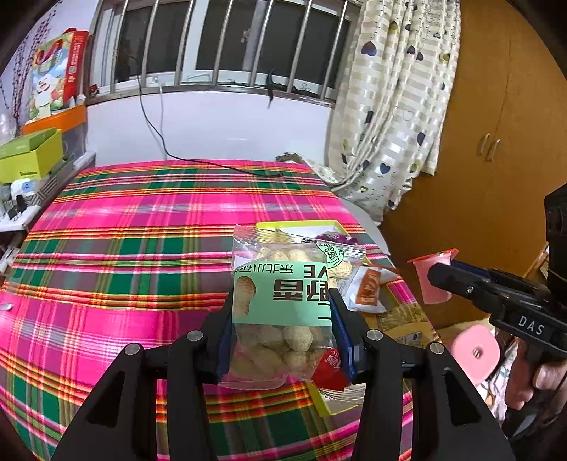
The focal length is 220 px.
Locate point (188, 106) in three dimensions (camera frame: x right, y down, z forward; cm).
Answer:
(-33.7, -47.8, 63.2)

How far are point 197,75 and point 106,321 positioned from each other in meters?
0.847

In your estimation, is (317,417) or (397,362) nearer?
(397,362)

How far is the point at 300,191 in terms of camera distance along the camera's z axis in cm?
52.7

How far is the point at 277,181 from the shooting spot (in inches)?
21.69

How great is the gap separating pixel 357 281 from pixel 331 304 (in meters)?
0.158

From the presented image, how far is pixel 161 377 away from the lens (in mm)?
62

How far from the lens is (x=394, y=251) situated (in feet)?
3.517

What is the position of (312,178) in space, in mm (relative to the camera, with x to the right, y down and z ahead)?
(90, -173, 614)

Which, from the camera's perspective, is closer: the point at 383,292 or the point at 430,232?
the point at 383,292

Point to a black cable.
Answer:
(158,133)

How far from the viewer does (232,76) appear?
0.641 m

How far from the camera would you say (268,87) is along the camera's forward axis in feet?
2.247

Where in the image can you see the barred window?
(227, 38)

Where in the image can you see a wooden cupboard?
[495, 148]

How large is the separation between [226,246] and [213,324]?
0.256 m

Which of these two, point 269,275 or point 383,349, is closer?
point 383,349

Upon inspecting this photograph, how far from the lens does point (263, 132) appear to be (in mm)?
767

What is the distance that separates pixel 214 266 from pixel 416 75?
0.956 m

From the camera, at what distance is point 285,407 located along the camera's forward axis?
171mm
